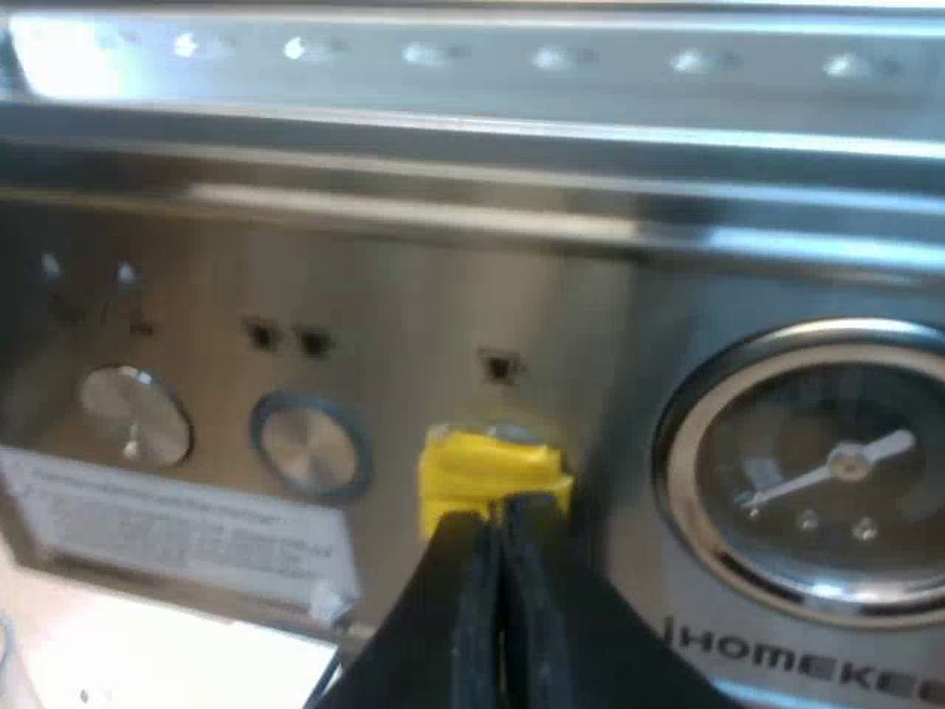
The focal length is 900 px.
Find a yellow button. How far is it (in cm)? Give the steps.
Pixel: (486, 466)
Endpoints: (418, 487), (565, 455)
Size in the image = √((565 - 418)² + (487 - 455)²) = 150 px
True size ≈ 2.2 cm
Depth = focal length · true size / size in the image = 900 · 2.2 / 150 = 13.2 cm
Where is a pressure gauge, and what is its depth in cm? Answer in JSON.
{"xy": [826, 473], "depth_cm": 11.3}
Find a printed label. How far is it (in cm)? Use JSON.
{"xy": [176, 535], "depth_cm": 15.8}
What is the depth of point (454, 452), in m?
0.121
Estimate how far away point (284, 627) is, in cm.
16.4
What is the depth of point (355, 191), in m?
0.103
